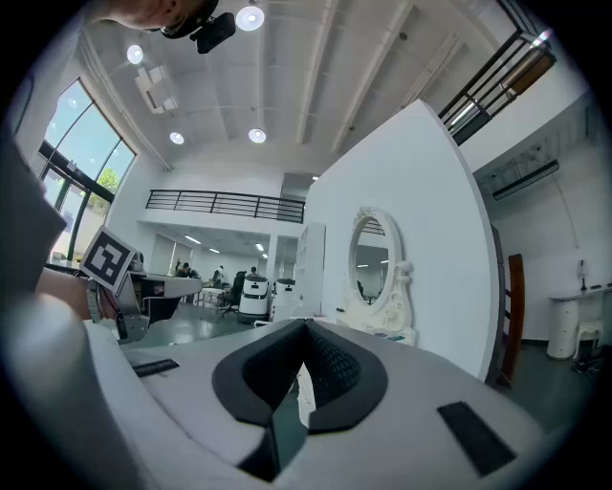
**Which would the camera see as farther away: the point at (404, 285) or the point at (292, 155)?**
the point at (292, 155)

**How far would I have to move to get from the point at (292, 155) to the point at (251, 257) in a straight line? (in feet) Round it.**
14 ft

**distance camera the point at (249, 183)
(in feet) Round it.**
15 ft

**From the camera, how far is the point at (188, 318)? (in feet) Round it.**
8 ft

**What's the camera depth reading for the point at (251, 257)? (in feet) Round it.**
18 ft

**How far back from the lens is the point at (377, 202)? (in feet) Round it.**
3 ft

